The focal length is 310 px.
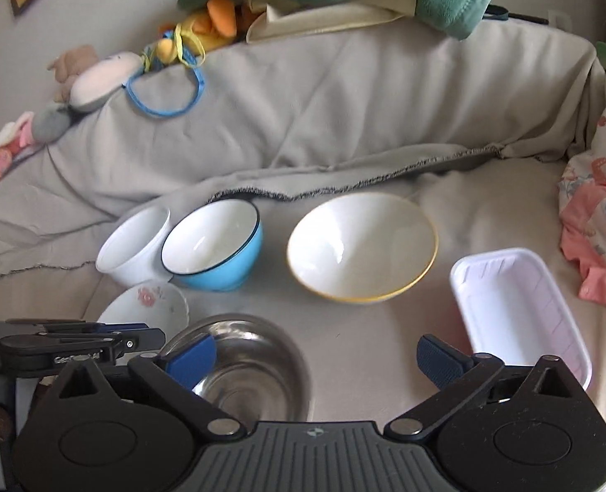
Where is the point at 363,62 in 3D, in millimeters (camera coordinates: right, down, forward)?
(97, -310, 447)

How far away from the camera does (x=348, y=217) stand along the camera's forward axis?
361mm

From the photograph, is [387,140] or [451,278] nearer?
[451,278]

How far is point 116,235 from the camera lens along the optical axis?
1.479 ft

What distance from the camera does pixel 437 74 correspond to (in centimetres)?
43.9

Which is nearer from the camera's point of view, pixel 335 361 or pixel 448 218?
pixel 335 361

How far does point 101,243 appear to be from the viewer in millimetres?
597

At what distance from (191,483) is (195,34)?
608 millimetres

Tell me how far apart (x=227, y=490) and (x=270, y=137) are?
549 mm

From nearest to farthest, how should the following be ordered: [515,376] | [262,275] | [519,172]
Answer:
[515,376]
[262,275]
[519,172]

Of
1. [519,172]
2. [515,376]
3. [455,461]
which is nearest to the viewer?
[455,461]

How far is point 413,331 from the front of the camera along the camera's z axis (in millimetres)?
291

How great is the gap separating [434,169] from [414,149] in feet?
0.232

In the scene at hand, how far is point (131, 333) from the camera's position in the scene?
24.8cm

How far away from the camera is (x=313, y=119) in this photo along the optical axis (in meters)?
0.513

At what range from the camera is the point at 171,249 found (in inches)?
15.25

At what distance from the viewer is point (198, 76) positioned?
0.468 metres

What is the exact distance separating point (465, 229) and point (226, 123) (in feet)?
1.427

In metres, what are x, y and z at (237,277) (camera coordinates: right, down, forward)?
(-0.077, 0.036, 0.357)

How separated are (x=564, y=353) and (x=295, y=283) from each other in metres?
0.323

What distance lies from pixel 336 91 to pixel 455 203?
27.0 cm

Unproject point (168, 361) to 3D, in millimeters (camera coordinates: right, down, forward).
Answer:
(-46, 38, 92)
